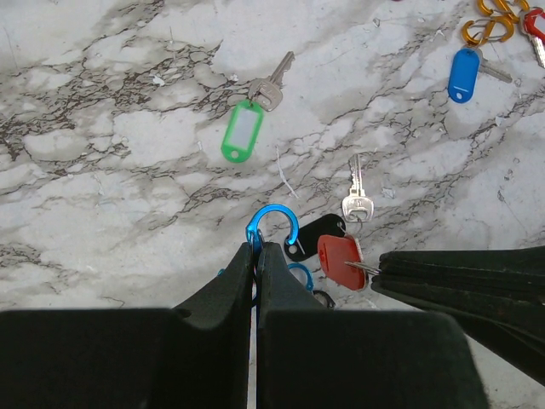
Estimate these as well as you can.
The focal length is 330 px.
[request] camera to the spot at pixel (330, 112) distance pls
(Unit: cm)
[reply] 26.0
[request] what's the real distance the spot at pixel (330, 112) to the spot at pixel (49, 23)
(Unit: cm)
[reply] 21.5
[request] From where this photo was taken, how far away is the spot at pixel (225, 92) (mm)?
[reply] 250
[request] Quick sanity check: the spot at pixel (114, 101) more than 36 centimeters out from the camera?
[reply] no
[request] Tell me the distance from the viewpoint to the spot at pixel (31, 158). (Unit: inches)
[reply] 8.8
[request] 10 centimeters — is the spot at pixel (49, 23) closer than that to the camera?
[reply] no
